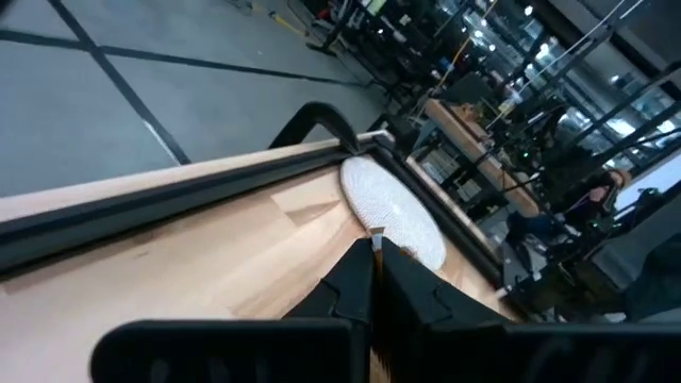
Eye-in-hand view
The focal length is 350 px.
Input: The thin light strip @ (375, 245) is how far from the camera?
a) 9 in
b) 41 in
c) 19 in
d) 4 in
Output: d) 4 in
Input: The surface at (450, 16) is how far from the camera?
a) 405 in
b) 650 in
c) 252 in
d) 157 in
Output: d) 157 in
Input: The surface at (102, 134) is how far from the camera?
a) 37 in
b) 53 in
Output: b) 53 in
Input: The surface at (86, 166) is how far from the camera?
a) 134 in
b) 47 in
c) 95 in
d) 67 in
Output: b) 47 in
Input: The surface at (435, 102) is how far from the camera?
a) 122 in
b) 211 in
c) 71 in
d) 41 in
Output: c) 71 in
